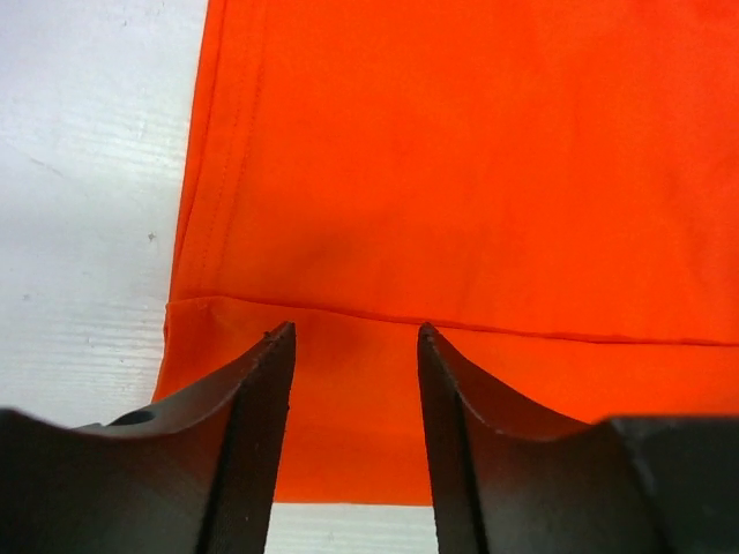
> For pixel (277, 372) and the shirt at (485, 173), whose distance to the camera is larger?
the shirt at (485, 173)
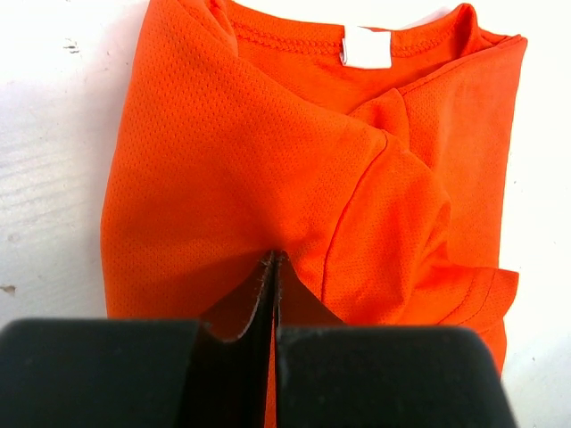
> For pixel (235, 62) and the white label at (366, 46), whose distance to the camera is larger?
the white label at (366, 46)
